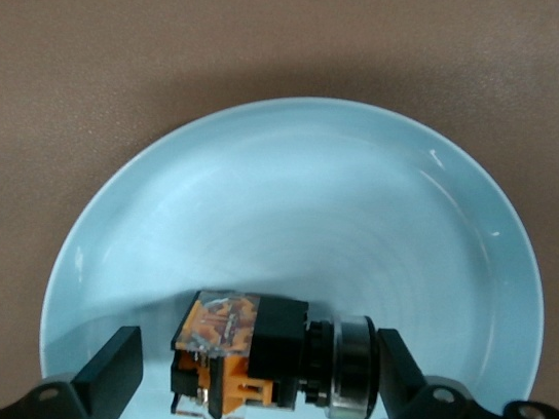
How far is pixel <411, 139> from where the picture was taken?

13.7 cm.

For this image, is the switch near <260, 354> less than 20 cm away from the camera?

Yes.

How far away does pixel <411, 240> sit from the point where this was shot?

15.5 cm.

Which lies at a shorter distance from the camera: pixel <545, 105> or pixel <314, 403>?

Pixel <314, 403>.

So how far away from us is pixel <176, 111> in this picture?

14.5 cm.

Now determine: pixel <27, 400> or pixel <265, 324>, which is farther from the camera?

Pixel <265, 324>.

How far apart, point to point, are the switch near <260, 354> and pixel <176, 111>?

9.0 cm.

